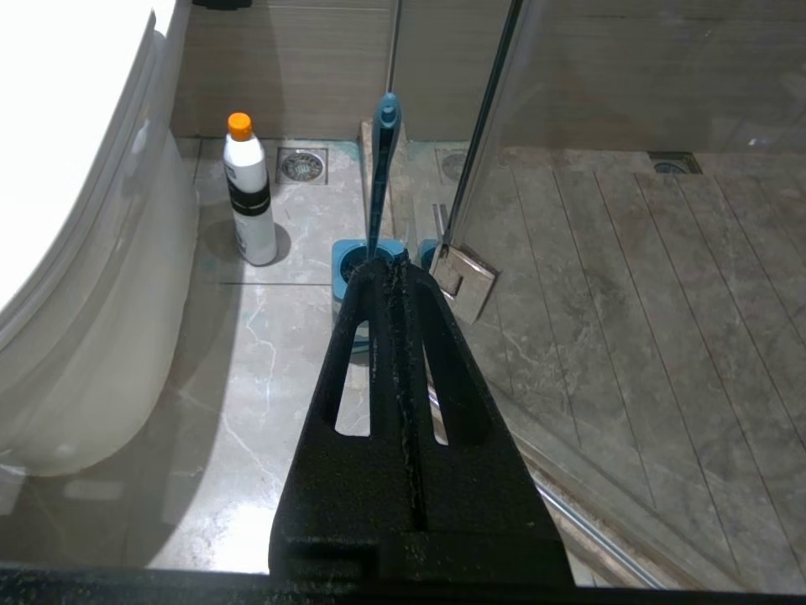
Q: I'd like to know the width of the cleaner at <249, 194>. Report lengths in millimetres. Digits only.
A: 60
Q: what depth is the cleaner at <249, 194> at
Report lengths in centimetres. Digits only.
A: 79.9
